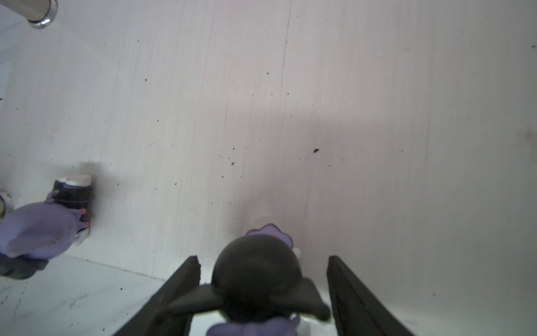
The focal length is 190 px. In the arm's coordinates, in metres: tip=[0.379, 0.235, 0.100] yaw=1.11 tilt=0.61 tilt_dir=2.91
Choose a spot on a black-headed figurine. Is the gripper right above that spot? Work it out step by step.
Black-headed figurine: at (256, 276)
Spot straight below the gripper: (259, 266)
Error right in the picture ~ 0.003 m
Error up in the picture ~ 0.007 m (measured parallel to the ground, though from here the point appears below the landing spot)
Picture right, in the arm's axes = (cos(yaw), sin(yaw)) = (cos(1.11), sin(1.11)) = (0.445, 0.896)
Picture up, in the arm's axes = (-sin(yaw), cos(yaw)) = (-0.896, 0.445)
Move = error right * picture right + error up * picture up = 0.003 * (0.445, 0.896) + 0.007 * (-0.896, 0.445) = (-0.005, 0.006) m
Target = tip + move = (0.379, 0.235) + (-0.005, 0.006) = (0.374, 0.241) m
Distance to move = sqrt((-0.005)**2 + 0.006**2) = 0.008 m
Lined up (within 0.02 m)? 0.008 < 0.02, so yes
